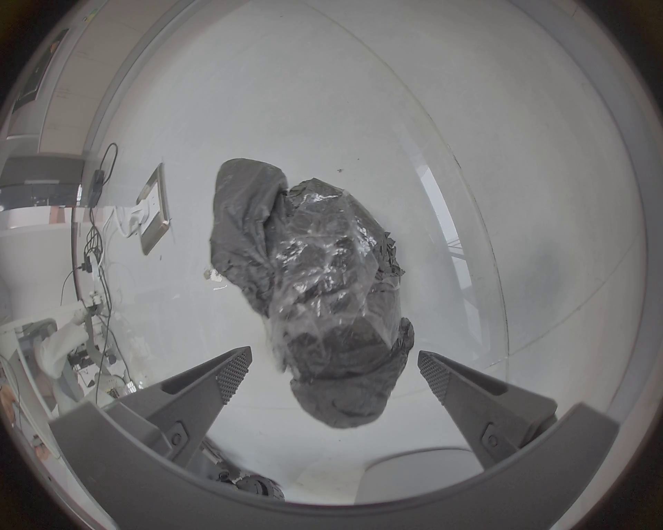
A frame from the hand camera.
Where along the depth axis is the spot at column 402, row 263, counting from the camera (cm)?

12.6

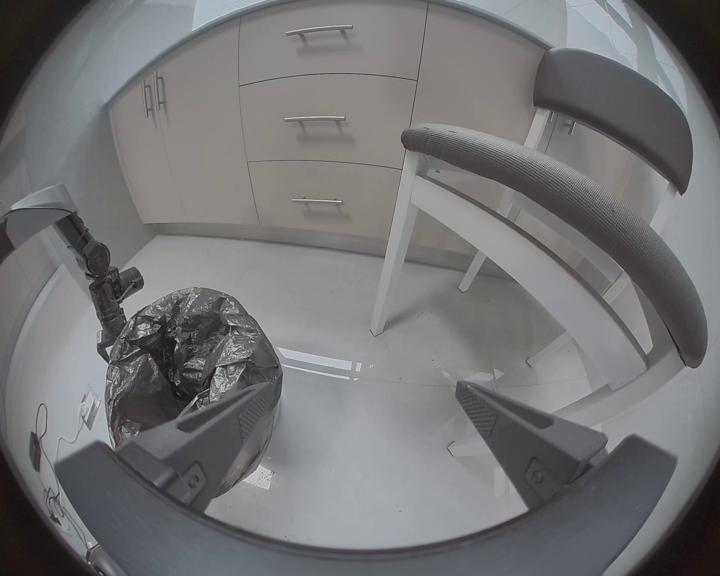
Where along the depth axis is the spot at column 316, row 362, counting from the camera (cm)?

43.5

